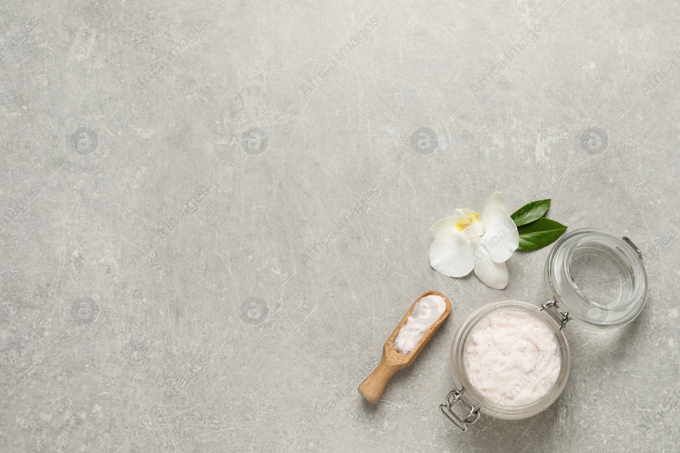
Can you estimate how long the glass jar at column 574, row 289 is? [cm] No need to be exact.
20 centimeters, roughly.

Camera distance of the jar rim at column 477, row 395? [cm] No need to be exact.
Somewhere near 42 centimeters.

Width of the wooden scoop please. [cm] No need to be exact.
Best guess: 3 centimeters.

